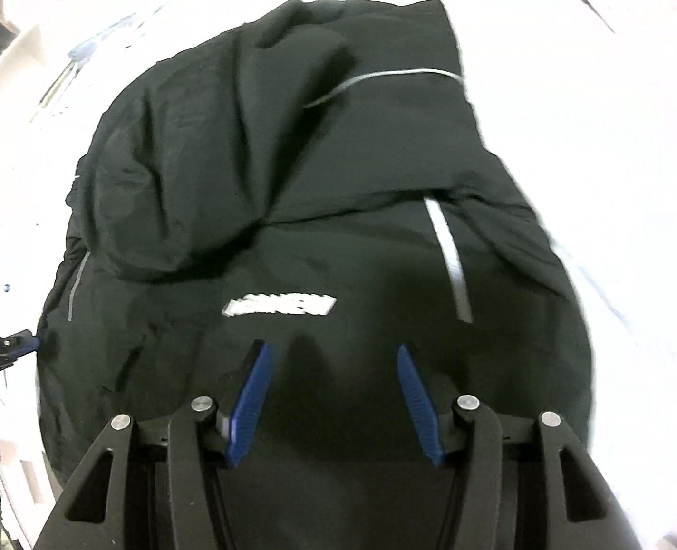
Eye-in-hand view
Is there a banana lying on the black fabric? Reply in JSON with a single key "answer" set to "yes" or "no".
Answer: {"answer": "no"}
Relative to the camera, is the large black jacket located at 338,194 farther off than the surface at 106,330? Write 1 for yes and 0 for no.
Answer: 0
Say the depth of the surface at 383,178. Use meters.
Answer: 0.155 m
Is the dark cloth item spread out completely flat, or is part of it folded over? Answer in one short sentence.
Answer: Part of it is folded over on itself.
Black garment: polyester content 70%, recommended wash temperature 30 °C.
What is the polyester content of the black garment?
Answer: 70%
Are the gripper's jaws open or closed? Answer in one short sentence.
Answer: The gripper is open.
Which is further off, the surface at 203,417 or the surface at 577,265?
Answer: The surface at 577,265
